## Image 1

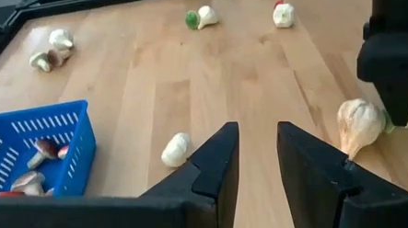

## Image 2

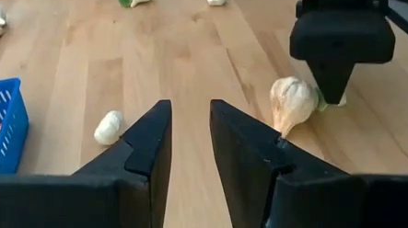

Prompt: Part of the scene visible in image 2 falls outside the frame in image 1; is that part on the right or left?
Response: right

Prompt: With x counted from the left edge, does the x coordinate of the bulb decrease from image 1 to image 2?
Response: yes

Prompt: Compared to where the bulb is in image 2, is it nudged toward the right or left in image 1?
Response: right

